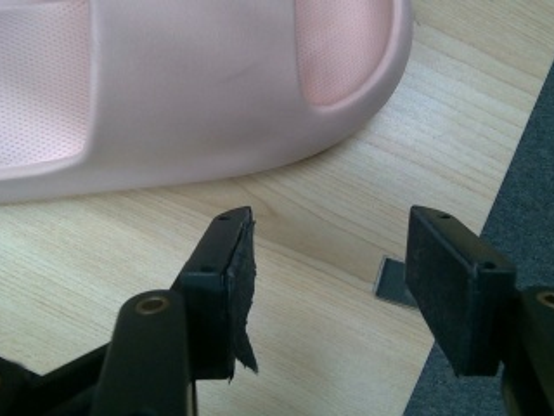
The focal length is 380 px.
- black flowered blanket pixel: Not in this picture
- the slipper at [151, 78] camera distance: 12.9 centimetres
